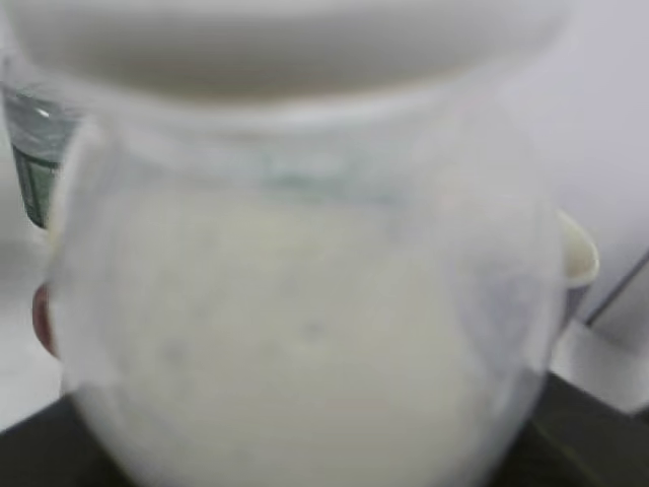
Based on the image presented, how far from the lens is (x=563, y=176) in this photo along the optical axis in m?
0.332

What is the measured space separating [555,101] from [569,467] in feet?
0.969

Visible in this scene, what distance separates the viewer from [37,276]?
0.287 m

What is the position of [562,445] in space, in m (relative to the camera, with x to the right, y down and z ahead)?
(0.030, 0.028, 0.065)

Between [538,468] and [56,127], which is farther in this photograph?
[56,127]

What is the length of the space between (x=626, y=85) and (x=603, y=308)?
160 millimetres

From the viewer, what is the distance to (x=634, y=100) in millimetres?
290

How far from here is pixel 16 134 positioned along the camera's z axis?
251 mm

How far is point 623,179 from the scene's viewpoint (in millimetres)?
313

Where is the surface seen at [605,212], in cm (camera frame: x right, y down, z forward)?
(18.3, -0.8, 32.8)

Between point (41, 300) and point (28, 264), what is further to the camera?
point (28, 264)

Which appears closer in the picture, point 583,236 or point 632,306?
point 583,236

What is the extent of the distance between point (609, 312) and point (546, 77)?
0.573 ft

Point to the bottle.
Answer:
[304, 304]

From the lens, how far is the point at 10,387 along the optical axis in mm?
238

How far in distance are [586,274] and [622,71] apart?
0.118 m

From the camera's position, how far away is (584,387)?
1.083 ft

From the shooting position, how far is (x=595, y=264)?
0.941 ft
